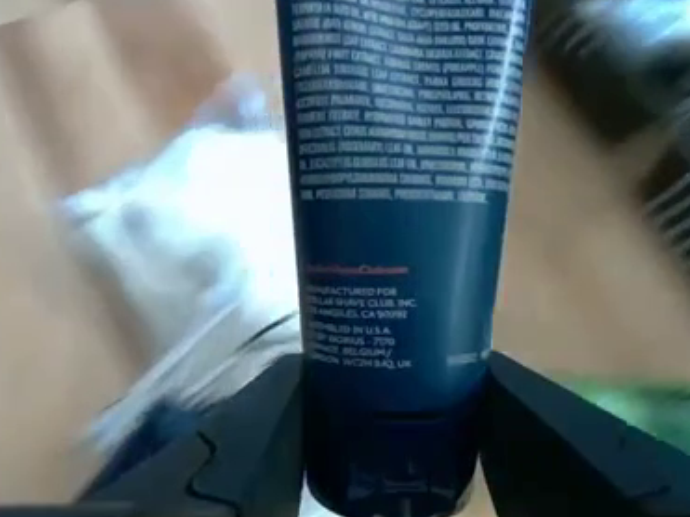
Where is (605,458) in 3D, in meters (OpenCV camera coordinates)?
(0.029, 0.022, 0.066)

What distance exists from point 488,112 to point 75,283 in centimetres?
18.3

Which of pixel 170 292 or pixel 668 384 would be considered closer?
pixel 170 292

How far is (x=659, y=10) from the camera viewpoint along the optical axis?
8.81 inches

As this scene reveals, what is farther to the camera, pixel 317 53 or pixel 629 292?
pixel 629 292

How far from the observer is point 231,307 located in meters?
0.190

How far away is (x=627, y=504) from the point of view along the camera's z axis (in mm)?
58

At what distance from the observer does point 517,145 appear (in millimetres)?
260

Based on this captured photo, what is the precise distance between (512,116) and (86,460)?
0.182 m

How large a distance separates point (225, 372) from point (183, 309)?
0.030 metres

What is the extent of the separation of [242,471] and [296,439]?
0.082 feet

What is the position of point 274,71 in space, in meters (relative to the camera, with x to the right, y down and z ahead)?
(-0.030, -0.079, 0.258)

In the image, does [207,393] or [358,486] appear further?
[207,393]

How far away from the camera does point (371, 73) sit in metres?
0.078

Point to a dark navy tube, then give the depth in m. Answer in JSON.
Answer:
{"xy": [398, 157], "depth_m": 0.080}

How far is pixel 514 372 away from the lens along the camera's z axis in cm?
9.4

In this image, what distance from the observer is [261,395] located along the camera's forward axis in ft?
0.278

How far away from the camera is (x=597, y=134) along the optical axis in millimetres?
264
